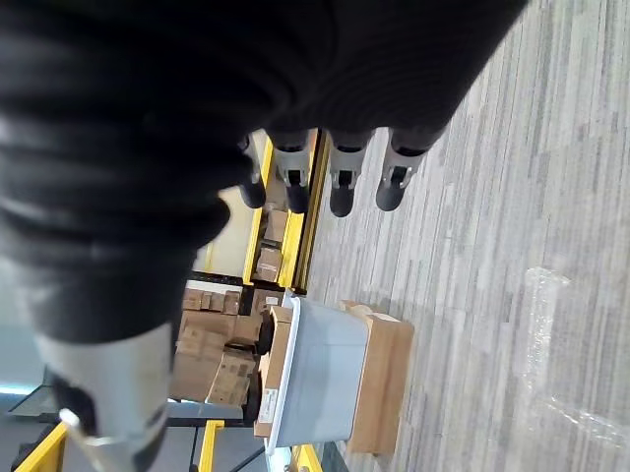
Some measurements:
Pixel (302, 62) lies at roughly 7.1 centimetres from the camera.
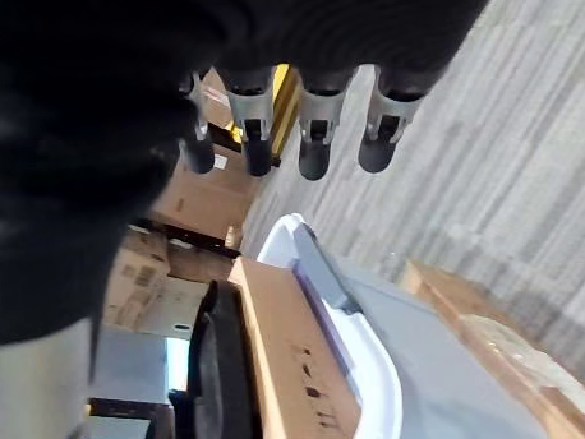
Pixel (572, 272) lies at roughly 62.1 centimetres from the camera.
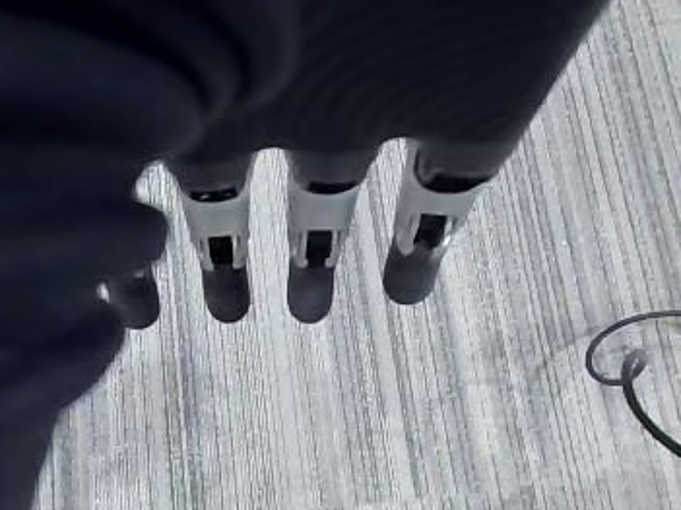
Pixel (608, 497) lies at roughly 63.4 centimetres from the camera.
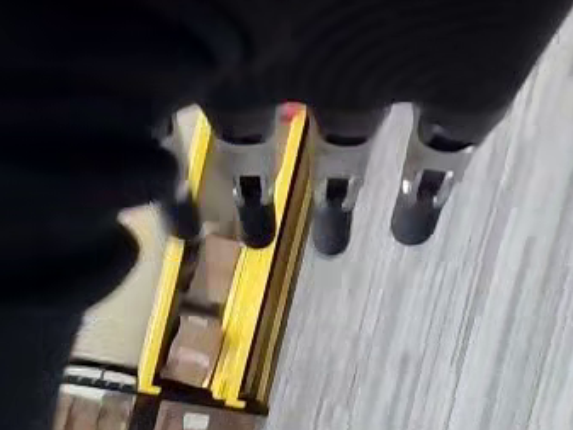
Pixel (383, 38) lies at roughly 9.5 centimetres from the camera.
